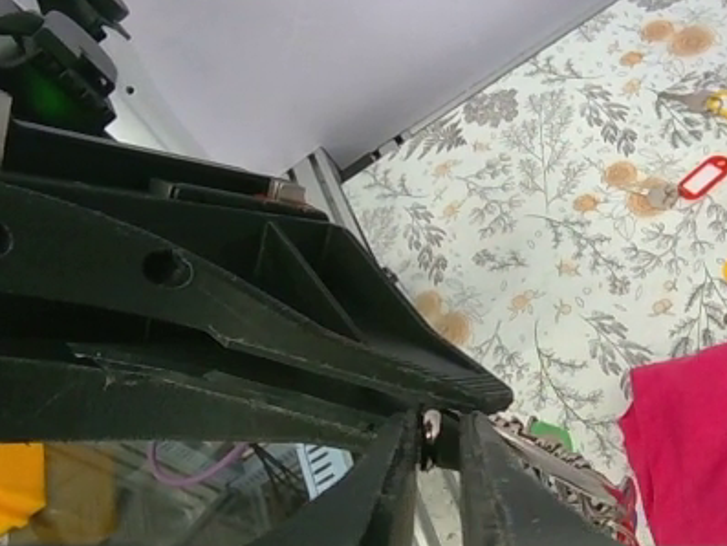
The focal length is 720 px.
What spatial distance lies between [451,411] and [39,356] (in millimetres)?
87

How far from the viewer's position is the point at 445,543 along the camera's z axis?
1.647ft

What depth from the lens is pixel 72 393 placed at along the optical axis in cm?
15.6

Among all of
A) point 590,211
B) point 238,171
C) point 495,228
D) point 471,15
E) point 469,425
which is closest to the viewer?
point 469,425

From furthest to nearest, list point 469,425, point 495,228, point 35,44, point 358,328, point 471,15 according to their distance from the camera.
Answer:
point 471,15, point 495,228, point 35,44, point 358,328, point 469,425

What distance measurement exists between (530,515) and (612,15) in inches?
29.07

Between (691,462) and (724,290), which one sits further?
(724,290)

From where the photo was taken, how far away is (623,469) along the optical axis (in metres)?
0.464

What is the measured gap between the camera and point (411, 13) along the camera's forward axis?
2.522 feet

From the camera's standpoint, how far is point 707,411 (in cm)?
43.3

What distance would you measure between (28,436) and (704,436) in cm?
39.9

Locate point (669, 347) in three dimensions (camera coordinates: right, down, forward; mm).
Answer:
(221, 53, 496)

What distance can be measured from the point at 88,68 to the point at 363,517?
0.820 ft

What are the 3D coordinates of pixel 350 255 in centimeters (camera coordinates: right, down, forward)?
(-0.3, -0.5, 20.2)

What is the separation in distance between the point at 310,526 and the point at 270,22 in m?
0.716

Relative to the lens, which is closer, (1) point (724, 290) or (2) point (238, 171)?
(2) point (238, 171)

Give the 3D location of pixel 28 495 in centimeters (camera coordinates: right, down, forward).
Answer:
(-32.9, 22.0, 72.4)

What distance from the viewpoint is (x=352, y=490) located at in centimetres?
9.9

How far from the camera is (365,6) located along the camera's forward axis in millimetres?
753

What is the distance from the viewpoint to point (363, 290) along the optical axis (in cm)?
19.6

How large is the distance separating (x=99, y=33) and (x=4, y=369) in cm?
41.1

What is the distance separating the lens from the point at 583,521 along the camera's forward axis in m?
0.085

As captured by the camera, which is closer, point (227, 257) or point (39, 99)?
point (227, 257)
